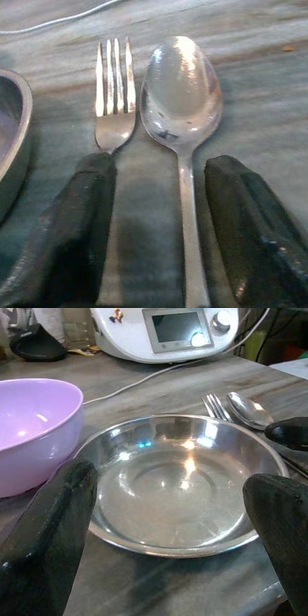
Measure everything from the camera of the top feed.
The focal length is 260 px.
the fork at (113, 96) distance to camera ... 5.9 inches
the point at (185, 238) → the spoon at (182, 109) length ... 2.5 inches
the spoon at (182, 109) camera range ... 5.1 inches
distance from the point at (119, 85) to the point at (237, 174) ... 3.8 inches
the point at (237, 174)-the point at (119, 85) closer to camera ... the point at (237, 174)
